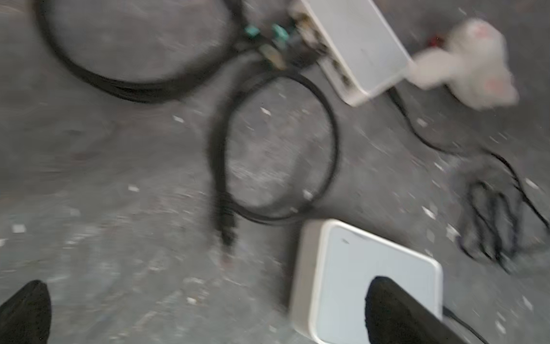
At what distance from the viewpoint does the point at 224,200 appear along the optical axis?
0.235m

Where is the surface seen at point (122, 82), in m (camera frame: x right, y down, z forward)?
(-0.111, -0.060, 0.213)

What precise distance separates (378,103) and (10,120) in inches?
11.76

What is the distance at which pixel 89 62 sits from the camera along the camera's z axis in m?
0.211

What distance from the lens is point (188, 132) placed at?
236mm

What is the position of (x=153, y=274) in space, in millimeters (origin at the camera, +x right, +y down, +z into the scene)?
(-81, 62, 213)

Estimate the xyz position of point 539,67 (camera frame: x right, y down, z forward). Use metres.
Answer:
(0.288, -0.114, 0.417)

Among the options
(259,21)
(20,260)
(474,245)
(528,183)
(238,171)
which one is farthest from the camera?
(528,183)

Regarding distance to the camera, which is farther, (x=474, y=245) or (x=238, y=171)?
(x=474, y=245)

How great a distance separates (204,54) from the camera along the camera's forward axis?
9.85 inches

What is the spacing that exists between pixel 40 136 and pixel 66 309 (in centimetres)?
10.5

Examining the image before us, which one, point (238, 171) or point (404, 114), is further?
point (404, 114)

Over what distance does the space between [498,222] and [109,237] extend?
33.1 centimetres

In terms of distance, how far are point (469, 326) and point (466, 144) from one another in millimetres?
144

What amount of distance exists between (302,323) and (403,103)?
204 millimetres

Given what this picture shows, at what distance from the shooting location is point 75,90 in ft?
0.670

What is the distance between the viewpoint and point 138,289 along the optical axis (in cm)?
20.8

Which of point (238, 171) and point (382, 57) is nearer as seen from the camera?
point (238, 171)

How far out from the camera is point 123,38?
0.224 metres

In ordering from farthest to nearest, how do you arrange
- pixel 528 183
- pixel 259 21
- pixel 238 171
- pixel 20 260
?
pixel 528 183, pixel 259 21, pixel 238 171, pixel 20 260

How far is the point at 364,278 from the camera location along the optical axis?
25.1 centimetres

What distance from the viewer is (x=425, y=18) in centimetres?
36.2
